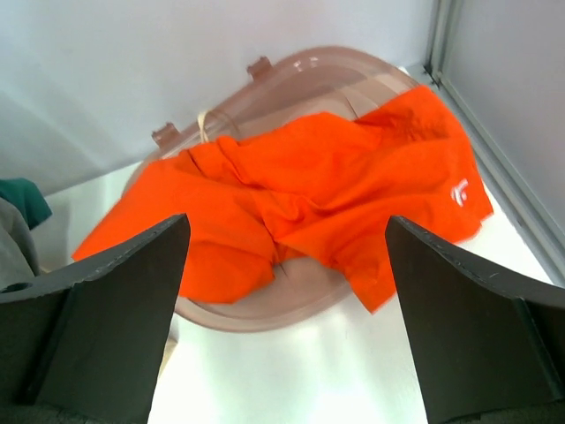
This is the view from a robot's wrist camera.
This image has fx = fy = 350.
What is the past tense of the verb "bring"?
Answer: The past tense of "bring" is "brought".
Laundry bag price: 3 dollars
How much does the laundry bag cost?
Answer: 3 dollars
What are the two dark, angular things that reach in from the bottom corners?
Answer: They look like the fingers of the gripper.
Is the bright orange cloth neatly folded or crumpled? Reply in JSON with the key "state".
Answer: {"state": "crumpled"}
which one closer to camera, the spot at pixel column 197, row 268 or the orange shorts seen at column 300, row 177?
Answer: The spot at pixel column 197, row 268
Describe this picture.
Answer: A bright orange piece of clothing lies crumpled over a see-through brownish plastic container on a white surface, with gripper fingers in front and some teal and grey cloth at the left edge.
